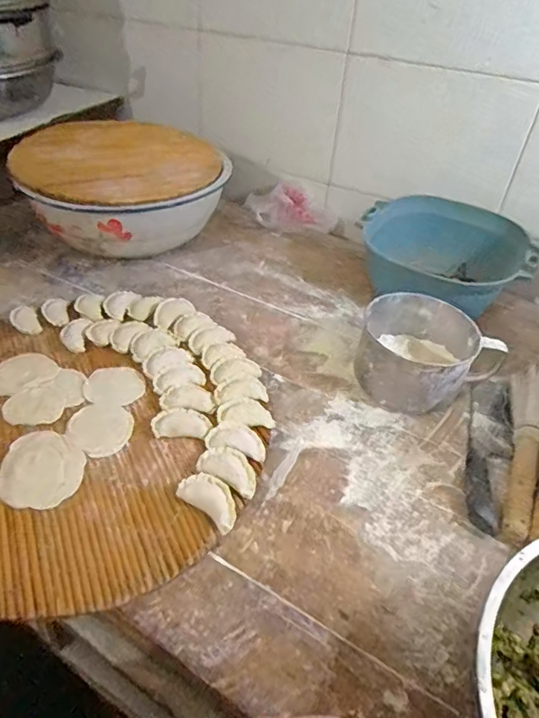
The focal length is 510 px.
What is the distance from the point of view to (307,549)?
21.06 inches

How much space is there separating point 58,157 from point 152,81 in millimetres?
408

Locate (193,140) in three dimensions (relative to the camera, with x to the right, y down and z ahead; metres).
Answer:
(-0.145, -0.418, 0.945)

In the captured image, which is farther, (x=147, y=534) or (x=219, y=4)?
(x=219, y=4)

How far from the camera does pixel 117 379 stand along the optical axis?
645 mm

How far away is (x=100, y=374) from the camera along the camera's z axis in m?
0.649

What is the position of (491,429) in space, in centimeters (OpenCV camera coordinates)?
(27.3, 8.6, 66.1)

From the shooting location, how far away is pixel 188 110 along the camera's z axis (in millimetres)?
1088

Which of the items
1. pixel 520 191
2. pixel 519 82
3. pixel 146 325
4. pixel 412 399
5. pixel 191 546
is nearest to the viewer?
pixel 191 546

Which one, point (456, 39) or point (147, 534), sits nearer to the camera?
point (147, 534)

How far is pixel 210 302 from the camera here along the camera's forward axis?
2.635ft

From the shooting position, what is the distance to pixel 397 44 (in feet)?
2.820

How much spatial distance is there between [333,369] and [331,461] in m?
0.155

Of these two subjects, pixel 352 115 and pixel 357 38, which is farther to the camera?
pixel 352 115

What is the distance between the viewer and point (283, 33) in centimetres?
106.2

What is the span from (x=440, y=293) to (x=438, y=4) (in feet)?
1.533

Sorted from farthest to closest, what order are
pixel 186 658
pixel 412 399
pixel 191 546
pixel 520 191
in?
pixel 520 191 > pixel 412 399 > pixel 191 546 > pixel 186 658

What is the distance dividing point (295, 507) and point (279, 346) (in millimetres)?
250

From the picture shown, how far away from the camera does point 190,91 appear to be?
41.46 inches

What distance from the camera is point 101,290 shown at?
0.804 m

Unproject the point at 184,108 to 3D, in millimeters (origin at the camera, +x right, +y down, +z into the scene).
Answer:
(-188, -557, 1091)

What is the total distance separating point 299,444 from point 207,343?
0.608 ft

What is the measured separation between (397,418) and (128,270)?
48.6 centimetres
